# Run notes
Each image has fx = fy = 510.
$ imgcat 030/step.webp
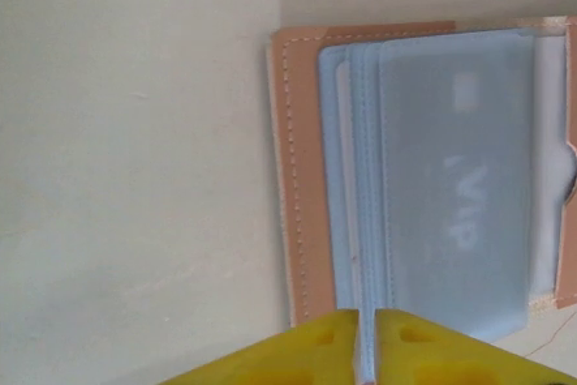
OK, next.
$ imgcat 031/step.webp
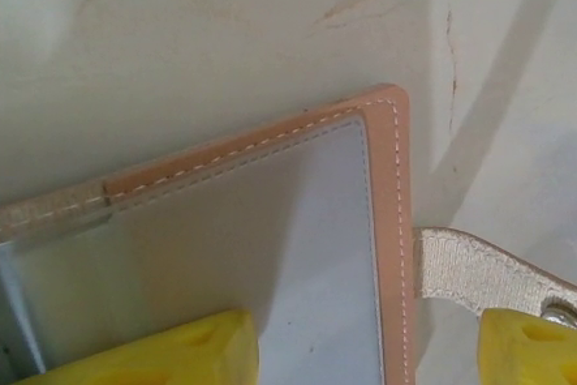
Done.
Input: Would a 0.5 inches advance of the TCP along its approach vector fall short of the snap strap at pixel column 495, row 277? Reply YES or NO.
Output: YES
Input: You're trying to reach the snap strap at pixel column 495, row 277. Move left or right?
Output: Right
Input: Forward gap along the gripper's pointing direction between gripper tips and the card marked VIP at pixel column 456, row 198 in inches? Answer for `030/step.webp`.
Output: Approximately 2.2 inches
